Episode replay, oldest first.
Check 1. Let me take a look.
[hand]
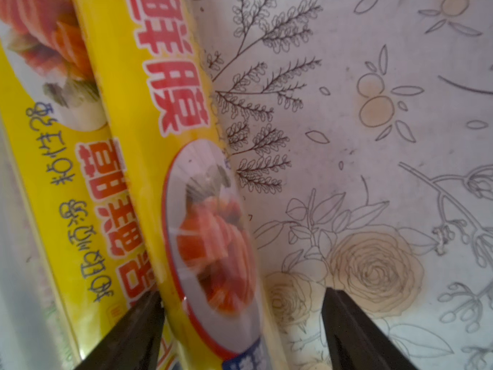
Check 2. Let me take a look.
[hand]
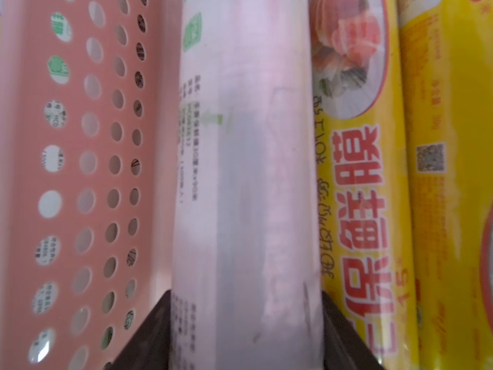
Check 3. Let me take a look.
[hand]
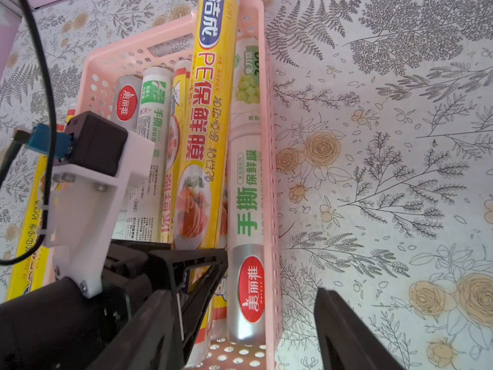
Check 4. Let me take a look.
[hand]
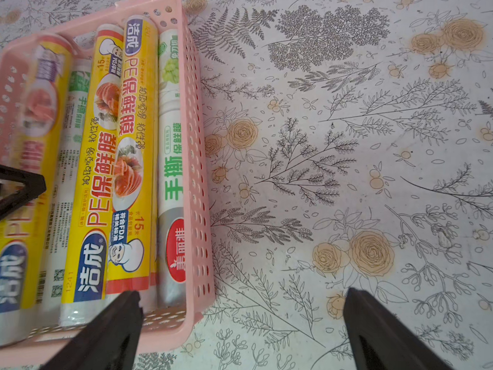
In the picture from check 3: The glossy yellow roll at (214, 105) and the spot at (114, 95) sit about 207 mm from each other.
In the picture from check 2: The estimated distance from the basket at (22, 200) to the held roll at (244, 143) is 76 mm.
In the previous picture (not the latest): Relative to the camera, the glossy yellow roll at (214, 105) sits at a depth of 218 mm.
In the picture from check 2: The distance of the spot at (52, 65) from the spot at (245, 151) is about 77 mm.
